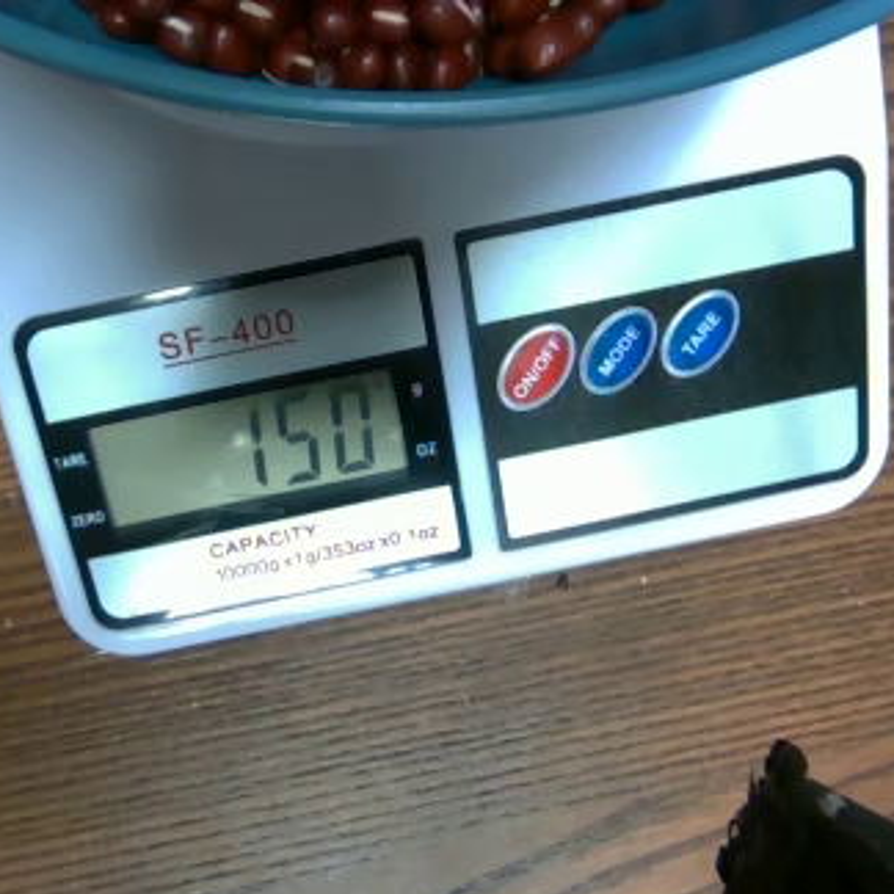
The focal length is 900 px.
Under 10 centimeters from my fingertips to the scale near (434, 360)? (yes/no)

yes

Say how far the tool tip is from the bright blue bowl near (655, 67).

The Euclidean distance from the gripper fingertips to the bright blue bowl is 7.6 centimeters.

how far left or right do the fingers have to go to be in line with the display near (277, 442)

Measured left/right from the fingertips, the display near (277, 442) sits 0.9 centimeters left.

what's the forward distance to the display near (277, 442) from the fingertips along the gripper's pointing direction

The along-axis distance from the fingertips to the display near (277, 442) works out to 7.1 centimeters.

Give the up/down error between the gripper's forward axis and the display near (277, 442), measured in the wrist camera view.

According to the wrist camera, the display near (277, 442) sits relative to the claw's center line at 1.3 centimeters up.

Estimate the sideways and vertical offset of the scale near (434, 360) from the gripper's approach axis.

In the tool frame, pointing the fingers straight at the scale near (434, 360) calls for a shift of 1.8 centimeters right and 2.7 centimeters up.

